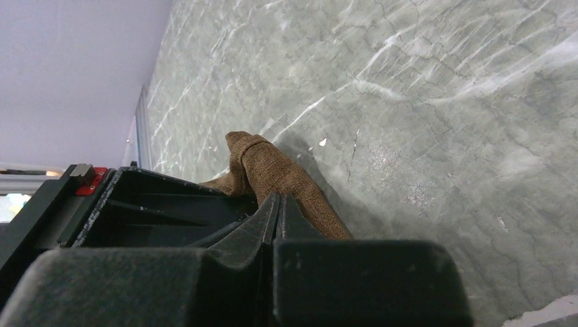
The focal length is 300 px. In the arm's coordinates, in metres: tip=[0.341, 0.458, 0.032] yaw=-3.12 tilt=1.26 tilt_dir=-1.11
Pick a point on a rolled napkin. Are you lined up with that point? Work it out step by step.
Rolled napkin: pixel (269, 167)
Where the gripper would land if it went straight down: (312, 200)
Error right in the image ~ -0.009 m
Error up in the image ~ 0.017 m
Image right, in the arm's axes = (cos(yaw), sin(yaw)) = (cos(-3.12), sin(-3.12)) = (-1.000, -0.022)
Image up, in the arm's axes = (-sin(yaw), cos(yaw)) = (0.022, -1.000)
Move = error right * image right + error up * image up = -0.009 * (-1.000, -0.022) + 0.017 * (0.022, -1.000) = (0.009, -0.017) m
New position = tip + move = (0.341, 0.458) + (0.009, -0.017) = (0.350, 0.441) m
Distance to move = sqrt(0.009**2 + (-0.017)**2) = 0.019 m
Lined up (within 0.02 m)? 0.019 < 0.02, so yes
